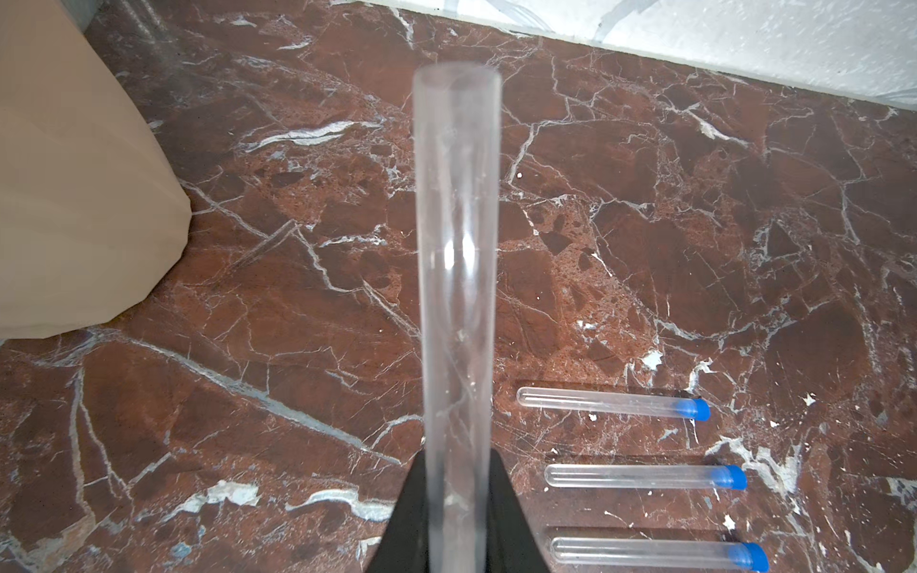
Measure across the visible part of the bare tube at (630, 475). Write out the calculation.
Physical size ≈ 16.0 cm
Endpoints: (545, 475), (746, 477)
Size in the image = sqrt((746 - 545)^2 + (477 - 475)^2) = 201 px
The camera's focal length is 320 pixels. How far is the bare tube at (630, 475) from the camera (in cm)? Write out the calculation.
Distance = focal length * physical size / size in the image = 320 * 16.0 / 201 = 25.5 cm
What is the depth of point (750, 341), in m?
0.308
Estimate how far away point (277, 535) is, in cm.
20.7
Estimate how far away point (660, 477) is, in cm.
25.4
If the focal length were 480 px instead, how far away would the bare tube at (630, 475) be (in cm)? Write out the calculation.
Distance = focal length * physical size / size in the image = 480 * 16.0 / 201 = 38.2 cm
